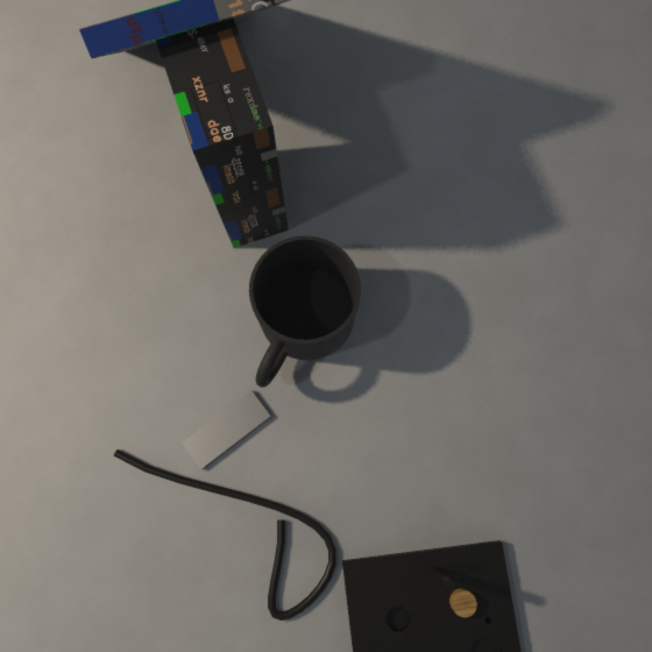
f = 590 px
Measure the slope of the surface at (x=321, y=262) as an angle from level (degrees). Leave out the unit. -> 90
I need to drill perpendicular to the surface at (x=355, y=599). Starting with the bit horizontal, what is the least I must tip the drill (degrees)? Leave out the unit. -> 90
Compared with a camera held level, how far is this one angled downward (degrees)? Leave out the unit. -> 77
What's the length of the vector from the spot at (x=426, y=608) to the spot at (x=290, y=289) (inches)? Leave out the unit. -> 11.1
